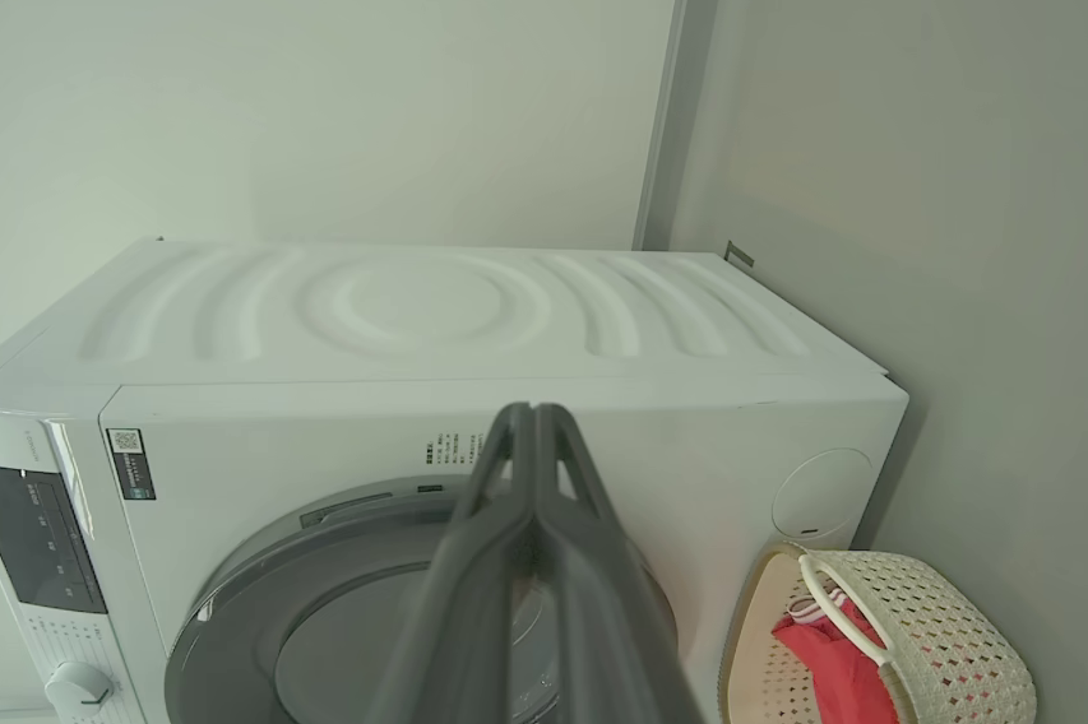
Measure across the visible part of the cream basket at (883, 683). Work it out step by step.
True size ≈ 27.2 cm
Opposite edges: (721, 683), (1032, 683)
Apparent size = 1032 - 721 = 311 px
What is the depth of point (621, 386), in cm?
55.0
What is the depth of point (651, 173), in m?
1.061
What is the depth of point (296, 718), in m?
0.665
